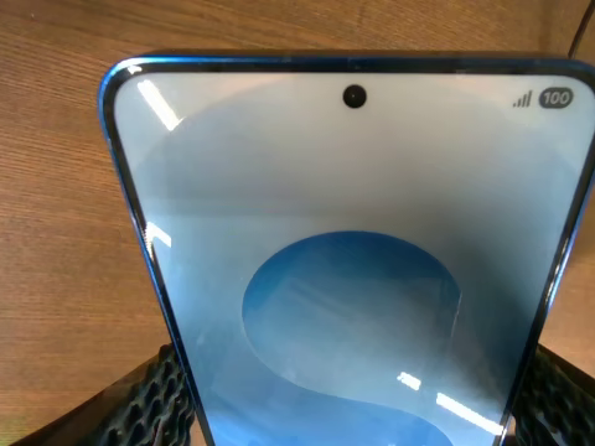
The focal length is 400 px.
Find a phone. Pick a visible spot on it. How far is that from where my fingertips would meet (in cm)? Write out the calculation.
Where the fingertips would meet: pixel (353, 366), depth ~ 9.5 cm
Phone: pixel (358, 186), depth ~ 6.7 cm
Forward = object depth - fingertip depth = 6.7 - 9.5 = -2.8 cm
Right of the fingertips ~ 0.1 cm
Down from the fingertips ~ -4.0 cm
Straight-line distance = sqrt(forward**2 + right**2 + down**2) = sqrt((-2.8)**2 + 0.1**2 + (-4.0)**2) = 4.9 cm
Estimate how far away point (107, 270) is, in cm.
24.7
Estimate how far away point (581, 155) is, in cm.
6.3
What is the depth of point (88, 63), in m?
0.204
